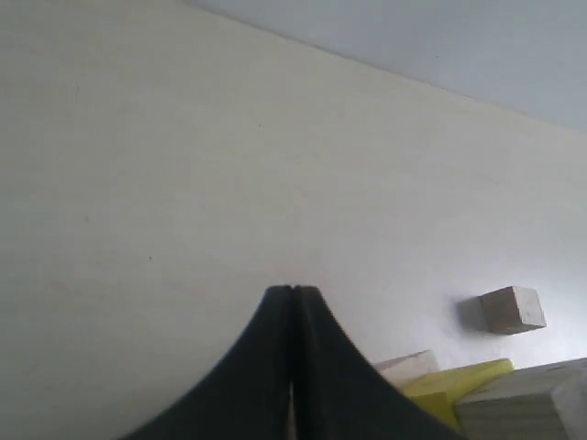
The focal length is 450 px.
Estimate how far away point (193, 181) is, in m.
0.370
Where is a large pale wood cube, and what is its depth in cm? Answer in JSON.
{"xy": [538, 402], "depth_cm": 18.5}
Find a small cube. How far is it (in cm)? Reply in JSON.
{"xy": [512, 311], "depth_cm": 46.0}
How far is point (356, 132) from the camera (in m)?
0.516
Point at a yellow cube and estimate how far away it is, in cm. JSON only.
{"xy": [435, 391], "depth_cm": 22.7}
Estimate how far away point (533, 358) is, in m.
0.494
